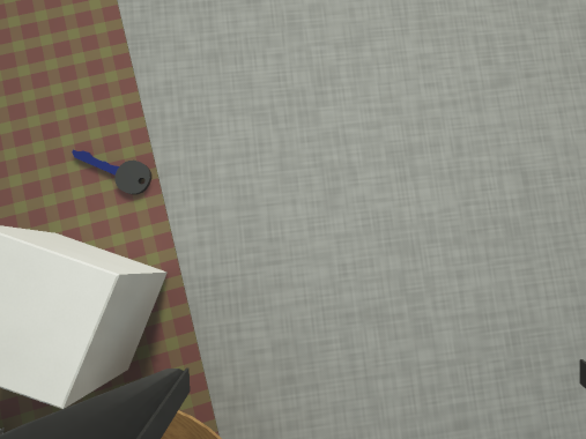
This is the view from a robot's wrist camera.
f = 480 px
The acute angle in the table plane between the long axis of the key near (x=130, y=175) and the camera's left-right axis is 15°.
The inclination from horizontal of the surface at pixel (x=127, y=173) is 0°.
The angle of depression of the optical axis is 84°.
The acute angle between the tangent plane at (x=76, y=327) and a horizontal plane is 0°.
